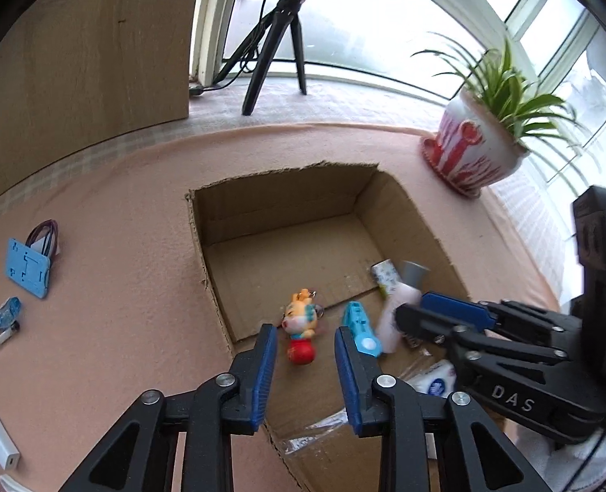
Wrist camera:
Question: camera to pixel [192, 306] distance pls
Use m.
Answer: 0.174

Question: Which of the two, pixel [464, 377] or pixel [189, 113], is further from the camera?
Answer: pixel [189, 113]

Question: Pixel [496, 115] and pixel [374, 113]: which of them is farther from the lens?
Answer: pixel [374, 113]

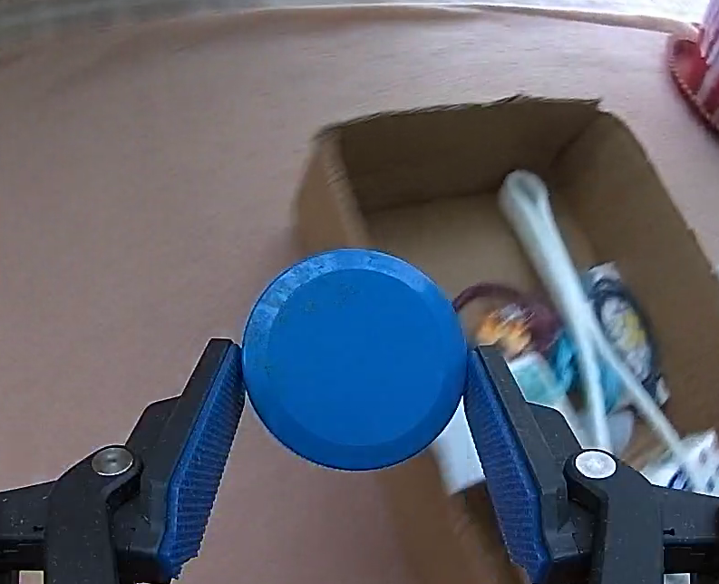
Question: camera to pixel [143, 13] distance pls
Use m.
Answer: 0.295

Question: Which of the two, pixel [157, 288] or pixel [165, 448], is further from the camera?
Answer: pixel [157, 288]

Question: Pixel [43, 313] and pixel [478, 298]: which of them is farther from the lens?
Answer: pixel [478, 298]

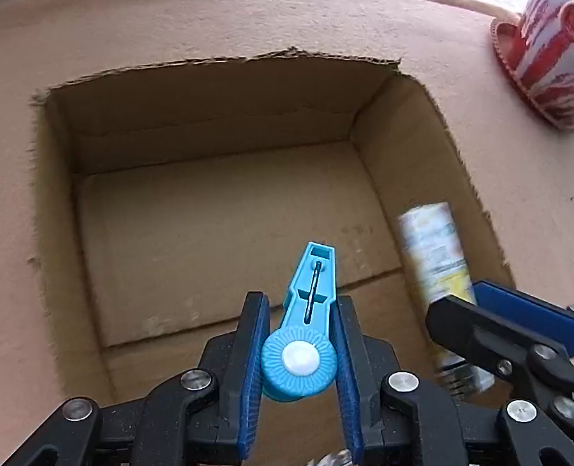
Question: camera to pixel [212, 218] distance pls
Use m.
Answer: 0.179

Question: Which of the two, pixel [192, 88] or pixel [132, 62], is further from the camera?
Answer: pixel [132, 62]

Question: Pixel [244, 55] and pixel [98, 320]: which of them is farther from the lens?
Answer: pixel [244, 55]

